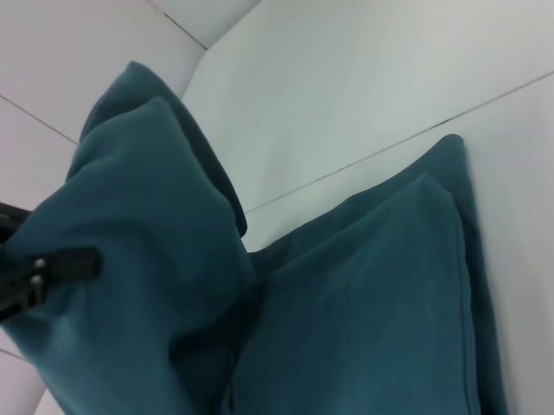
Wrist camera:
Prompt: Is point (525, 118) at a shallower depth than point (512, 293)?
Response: Nope.

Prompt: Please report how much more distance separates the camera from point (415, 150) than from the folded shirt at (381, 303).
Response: Approximately 6.9 centimeters.

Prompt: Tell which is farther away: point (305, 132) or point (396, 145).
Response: Point (305, 132).

